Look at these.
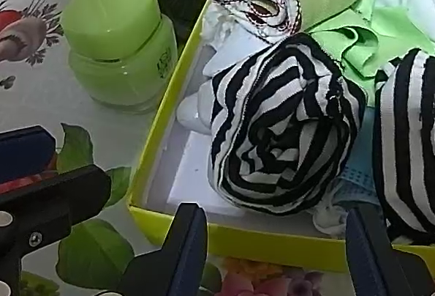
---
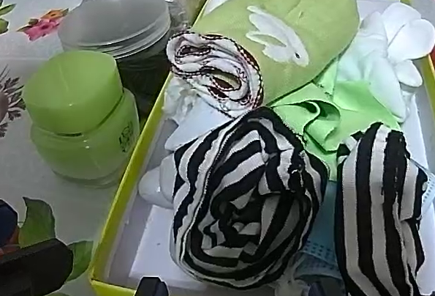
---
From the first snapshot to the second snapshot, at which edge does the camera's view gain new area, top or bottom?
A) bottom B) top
B
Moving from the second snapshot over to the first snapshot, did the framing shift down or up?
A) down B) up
A
